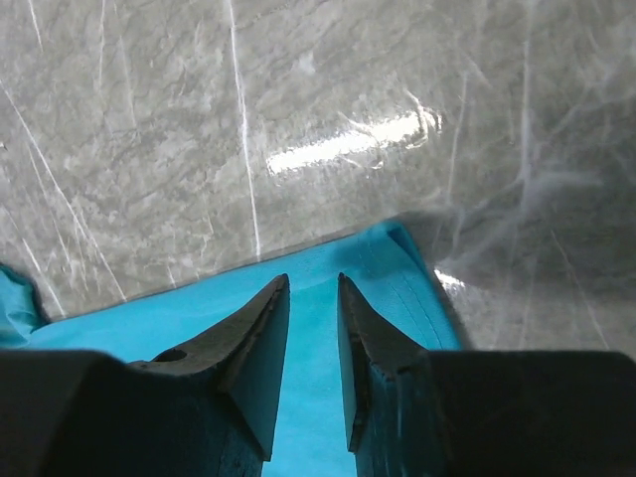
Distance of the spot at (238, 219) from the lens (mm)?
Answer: 199 mm
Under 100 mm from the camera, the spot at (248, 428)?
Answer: yes
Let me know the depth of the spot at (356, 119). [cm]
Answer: 15.0 cm
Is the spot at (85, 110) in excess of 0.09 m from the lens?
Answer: yes
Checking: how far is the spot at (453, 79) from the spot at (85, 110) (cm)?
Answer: 21.1 cm
